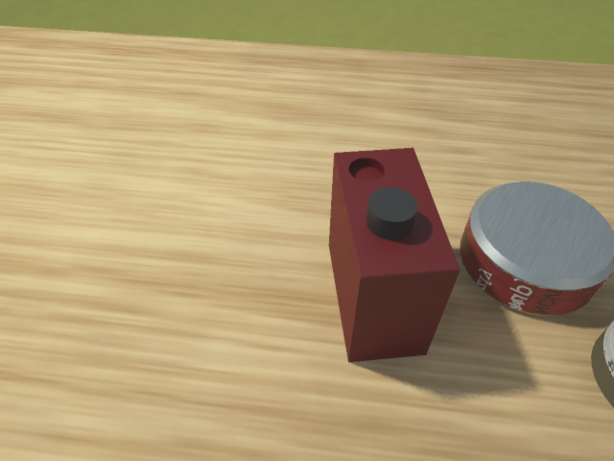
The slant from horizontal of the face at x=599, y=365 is 90°.
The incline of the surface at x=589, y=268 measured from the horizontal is 0°.
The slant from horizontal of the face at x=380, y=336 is 90°.
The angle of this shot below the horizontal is 49°.
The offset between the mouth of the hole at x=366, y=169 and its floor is 0.006 metres.
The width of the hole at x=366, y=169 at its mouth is 0.019 metres.
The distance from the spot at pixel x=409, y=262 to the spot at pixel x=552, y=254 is 0.111 metres.
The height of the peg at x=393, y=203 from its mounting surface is 0.012 metres.
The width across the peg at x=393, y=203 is 0.022 metres.
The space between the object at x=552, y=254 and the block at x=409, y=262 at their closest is 0.038 metres.
